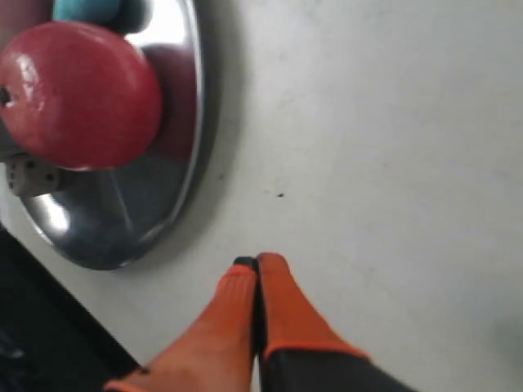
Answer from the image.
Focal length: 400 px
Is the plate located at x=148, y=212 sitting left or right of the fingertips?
left
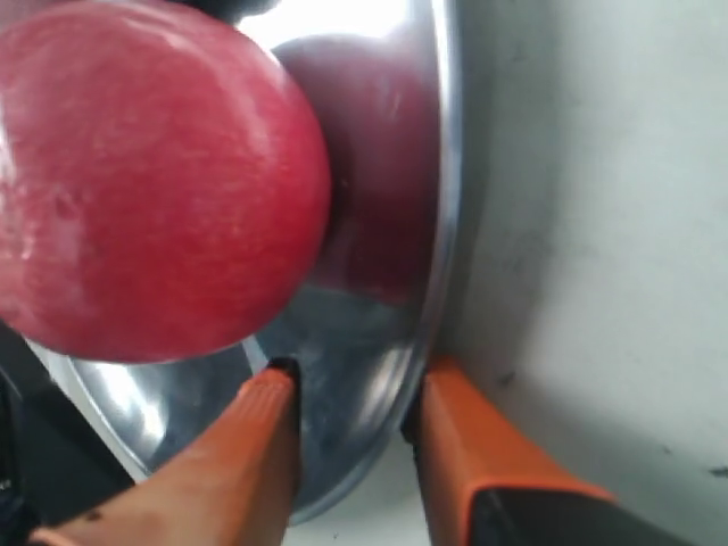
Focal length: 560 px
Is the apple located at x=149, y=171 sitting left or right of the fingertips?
left
